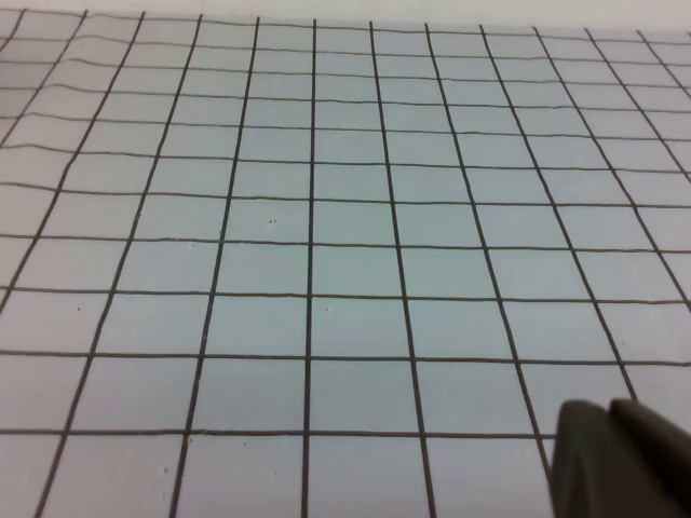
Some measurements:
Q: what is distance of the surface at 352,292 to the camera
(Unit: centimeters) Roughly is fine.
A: That's 36 cm.
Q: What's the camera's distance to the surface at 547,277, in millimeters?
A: Roughly 391 mm from the viewpoint.
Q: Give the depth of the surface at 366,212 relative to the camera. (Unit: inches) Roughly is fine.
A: It's 16 in away.
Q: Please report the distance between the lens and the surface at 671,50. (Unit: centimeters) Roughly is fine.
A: Close to 65 cm.
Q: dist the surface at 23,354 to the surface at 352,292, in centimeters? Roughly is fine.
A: Roughly 17 cm in a straight line.
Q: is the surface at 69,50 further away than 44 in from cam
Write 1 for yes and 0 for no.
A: 0
